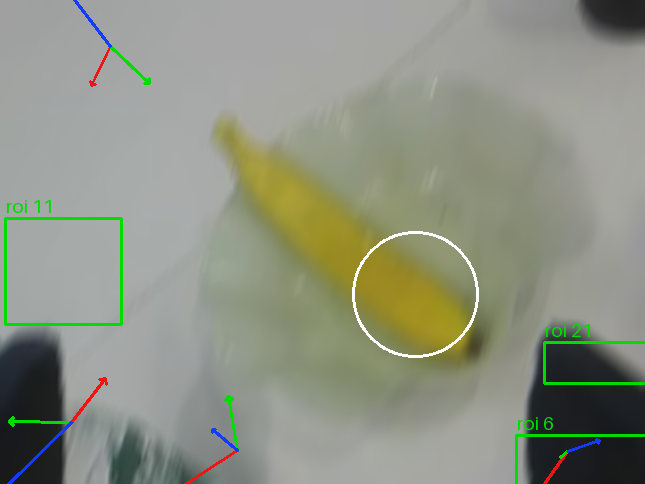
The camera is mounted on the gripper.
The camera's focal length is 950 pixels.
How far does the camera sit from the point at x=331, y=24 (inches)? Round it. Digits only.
29
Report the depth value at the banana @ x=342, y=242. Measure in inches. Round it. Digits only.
22
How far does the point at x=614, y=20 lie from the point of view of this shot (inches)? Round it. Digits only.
24
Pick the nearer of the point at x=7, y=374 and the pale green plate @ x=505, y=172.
point at x=7, y=374
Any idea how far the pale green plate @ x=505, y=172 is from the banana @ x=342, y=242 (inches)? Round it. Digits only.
4
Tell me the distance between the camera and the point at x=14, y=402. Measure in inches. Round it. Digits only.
4
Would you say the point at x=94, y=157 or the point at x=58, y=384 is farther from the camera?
point at x=94, y=157
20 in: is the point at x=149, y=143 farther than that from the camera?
Yes.
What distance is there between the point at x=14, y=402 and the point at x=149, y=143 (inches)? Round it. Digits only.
27
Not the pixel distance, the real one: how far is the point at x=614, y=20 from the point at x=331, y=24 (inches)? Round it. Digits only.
9
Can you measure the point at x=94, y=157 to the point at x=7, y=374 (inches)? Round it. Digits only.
28
